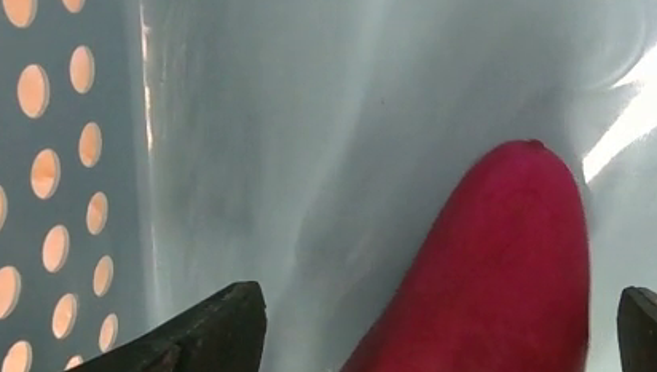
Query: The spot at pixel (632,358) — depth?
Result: 12.7 centimeters
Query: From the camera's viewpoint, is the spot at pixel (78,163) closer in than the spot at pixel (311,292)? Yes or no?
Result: Yes
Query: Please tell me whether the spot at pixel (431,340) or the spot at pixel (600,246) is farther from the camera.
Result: The spot at pixel (600,246)
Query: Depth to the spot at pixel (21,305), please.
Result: 12.7 centimeters
